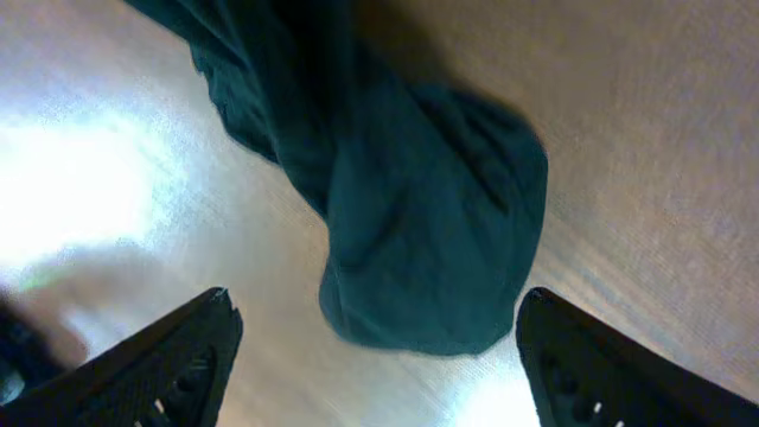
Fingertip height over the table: 0.17 m
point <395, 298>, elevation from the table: 0.03 m
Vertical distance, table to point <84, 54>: 0.00 m
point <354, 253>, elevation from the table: 0.04 m
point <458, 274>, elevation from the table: 0.02 m
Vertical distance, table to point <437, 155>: 0.02 m
